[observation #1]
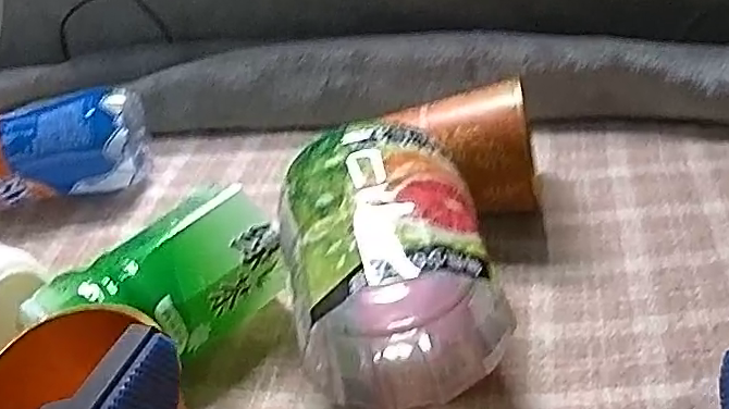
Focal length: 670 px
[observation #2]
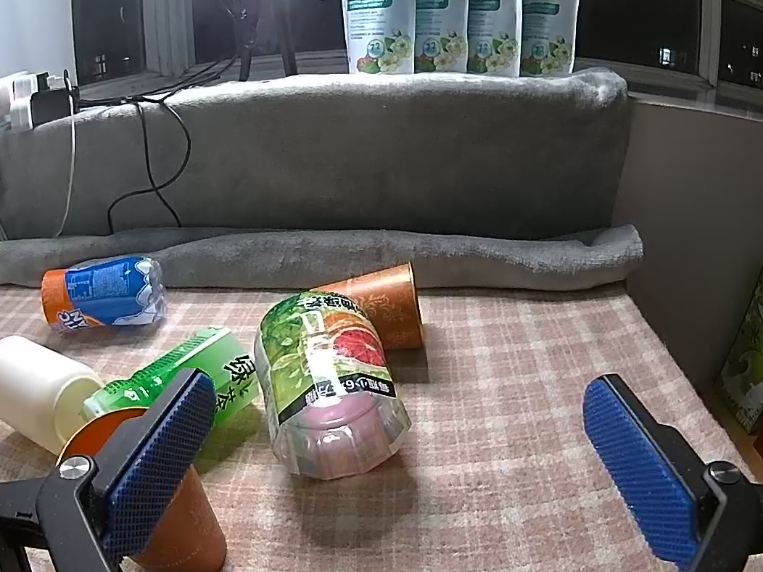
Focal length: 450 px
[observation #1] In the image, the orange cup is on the right.
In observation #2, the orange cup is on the left.
